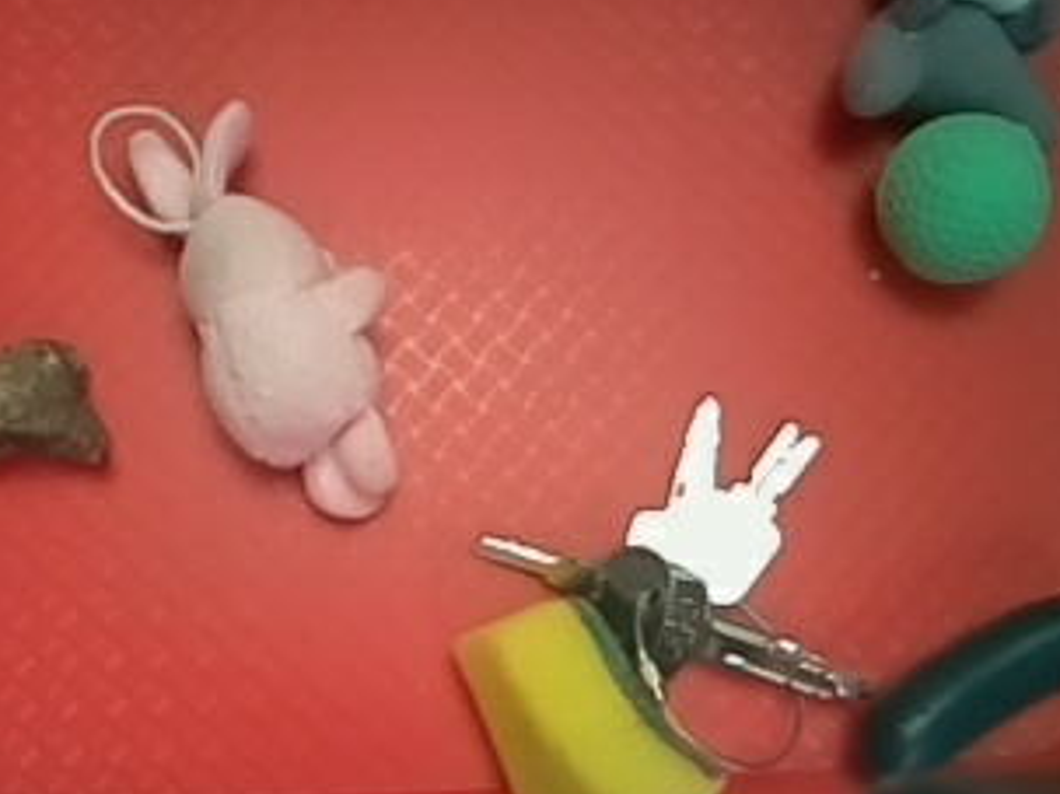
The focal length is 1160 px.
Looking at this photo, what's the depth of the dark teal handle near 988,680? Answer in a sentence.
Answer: The camera sees the dark teal handle near 988,680 at a depth of 11.2 inches.
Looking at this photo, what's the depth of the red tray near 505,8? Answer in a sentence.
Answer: The camera sees the red tray near 505,8 at a depth of 12.5 inches.
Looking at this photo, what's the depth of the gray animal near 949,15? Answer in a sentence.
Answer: The camera sees the gray animal near 949,15 at a depth of 11.2 inches.
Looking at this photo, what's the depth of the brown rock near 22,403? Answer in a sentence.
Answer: The camera sees the brown rock near 22,403 at a depth of 11.4 inches.
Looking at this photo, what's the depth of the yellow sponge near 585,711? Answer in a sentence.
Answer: The camera sees the yellow sponge near 585,711 at a depth of 10.7 inches.
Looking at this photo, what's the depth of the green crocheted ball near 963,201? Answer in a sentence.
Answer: The camera sees the green crocheted ball near 963,201 at a depth of 10.9 inches.
